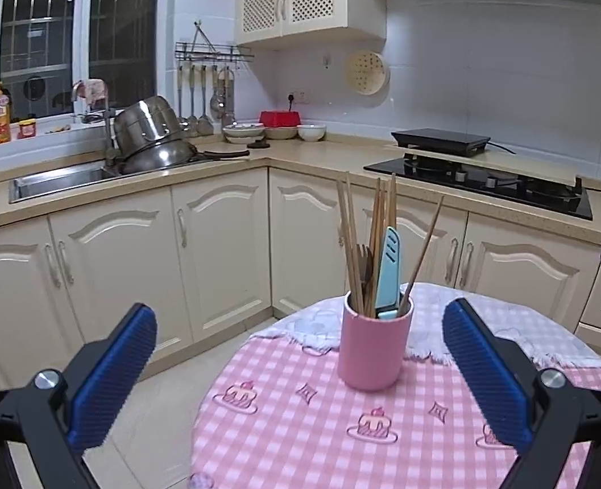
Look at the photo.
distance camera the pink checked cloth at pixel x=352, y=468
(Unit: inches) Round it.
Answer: 12 inches
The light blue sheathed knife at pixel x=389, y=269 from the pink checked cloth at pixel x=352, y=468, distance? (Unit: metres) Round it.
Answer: 0.23 metres
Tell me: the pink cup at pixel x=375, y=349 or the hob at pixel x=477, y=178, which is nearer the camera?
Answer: the pink cup
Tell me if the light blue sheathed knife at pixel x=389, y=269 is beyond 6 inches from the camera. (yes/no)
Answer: yes
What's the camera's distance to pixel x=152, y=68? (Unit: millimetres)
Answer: 1479 millimetres
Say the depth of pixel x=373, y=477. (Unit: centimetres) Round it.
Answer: 28 centimetres
